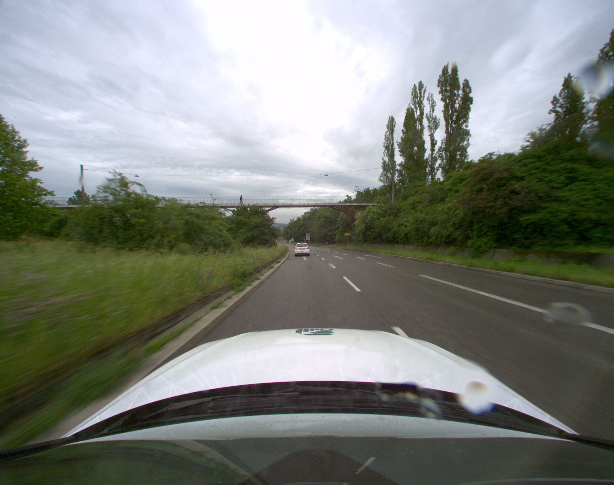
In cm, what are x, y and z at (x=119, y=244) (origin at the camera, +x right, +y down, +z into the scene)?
(-821, 12, 986)

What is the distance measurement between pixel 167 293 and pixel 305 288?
13.3 feet

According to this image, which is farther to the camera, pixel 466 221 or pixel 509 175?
pixel 466 221

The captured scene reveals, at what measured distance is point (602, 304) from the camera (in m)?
5.12

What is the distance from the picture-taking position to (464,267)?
38.6 ft

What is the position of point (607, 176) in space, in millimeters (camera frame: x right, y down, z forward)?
(12285, -2659, 9513)

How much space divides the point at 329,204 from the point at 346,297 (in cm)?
3583

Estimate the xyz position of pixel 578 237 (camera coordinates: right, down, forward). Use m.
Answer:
(11.44, -0.17, 9.84)

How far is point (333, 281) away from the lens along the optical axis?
885 cm

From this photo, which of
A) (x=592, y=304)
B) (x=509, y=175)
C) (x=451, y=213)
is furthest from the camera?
(x=451, y=213)

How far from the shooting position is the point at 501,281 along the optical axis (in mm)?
8096

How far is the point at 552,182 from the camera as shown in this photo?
1056 centimetres

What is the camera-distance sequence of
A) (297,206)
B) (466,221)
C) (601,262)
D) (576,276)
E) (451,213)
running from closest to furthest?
(576,276) < (601,262) < (466,221) < (451,213) < (297,206)

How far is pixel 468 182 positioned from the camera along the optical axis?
12.9 metres

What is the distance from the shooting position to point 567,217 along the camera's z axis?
30.8ft

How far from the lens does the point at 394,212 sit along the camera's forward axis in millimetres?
27907

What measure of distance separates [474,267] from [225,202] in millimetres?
36691

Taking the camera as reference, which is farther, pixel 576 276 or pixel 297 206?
pixel 297 206

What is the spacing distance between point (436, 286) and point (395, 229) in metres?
18.5

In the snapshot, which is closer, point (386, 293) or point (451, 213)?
point (386, 293)

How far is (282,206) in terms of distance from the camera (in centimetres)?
4215

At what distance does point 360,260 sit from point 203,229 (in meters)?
11.5

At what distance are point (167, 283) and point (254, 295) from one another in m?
2.49
